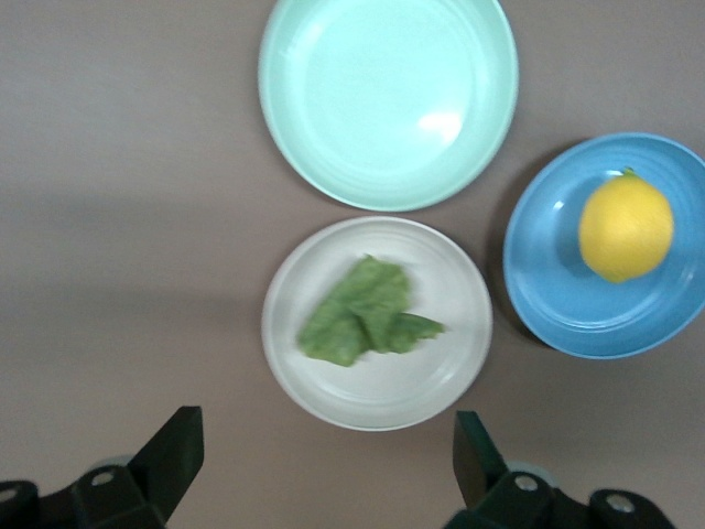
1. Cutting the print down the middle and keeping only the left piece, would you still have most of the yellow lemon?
no
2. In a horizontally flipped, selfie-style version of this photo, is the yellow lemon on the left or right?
left
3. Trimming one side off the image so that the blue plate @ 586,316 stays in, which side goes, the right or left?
left
